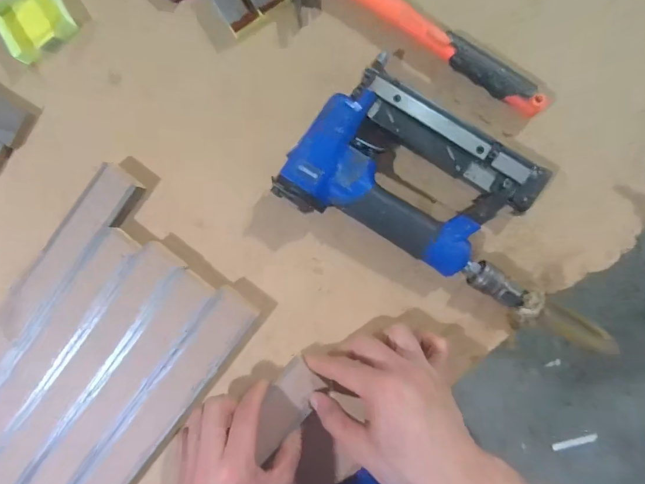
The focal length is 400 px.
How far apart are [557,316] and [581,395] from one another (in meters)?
0.22

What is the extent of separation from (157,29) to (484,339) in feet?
1.38

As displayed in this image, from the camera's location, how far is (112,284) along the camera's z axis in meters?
0.36

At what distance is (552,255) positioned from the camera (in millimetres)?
371

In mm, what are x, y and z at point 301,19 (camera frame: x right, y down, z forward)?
(-21, -209, 364)

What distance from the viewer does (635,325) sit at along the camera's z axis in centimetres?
119.1

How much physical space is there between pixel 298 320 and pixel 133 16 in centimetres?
33.7

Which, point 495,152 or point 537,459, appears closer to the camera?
point 495,152

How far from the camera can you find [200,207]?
38.0cm

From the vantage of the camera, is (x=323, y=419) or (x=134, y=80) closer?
(x=323, y=419)

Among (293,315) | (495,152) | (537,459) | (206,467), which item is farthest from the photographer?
(537,459)

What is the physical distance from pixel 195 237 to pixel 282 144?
12.4 cm

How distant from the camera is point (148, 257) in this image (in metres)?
0.37

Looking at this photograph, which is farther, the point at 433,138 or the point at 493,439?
the point at 493,439

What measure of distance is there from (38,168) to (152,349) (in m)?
0.22

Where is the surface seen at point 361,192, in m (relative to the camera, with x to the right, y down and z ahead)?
(0.032, -0.042, 0.341)

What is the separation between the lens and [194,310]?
0.38 meters

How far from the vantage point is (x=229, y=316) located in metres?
0.38

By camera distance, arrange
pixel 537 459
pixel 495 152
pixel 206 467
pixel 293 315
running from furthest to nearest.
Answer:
pixel 537 459 > pixel 293 315 > pixel 495 152 > pixel 206 467

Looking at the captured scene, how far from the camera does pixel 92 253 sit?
359 mm

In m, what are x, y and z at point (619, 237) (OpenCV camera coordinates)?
(0.247, -0.005, 0.362)

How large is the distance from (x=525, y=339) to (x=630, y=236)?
39.75 inches

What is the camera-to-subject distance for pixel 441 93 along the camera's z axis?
0.37 meters
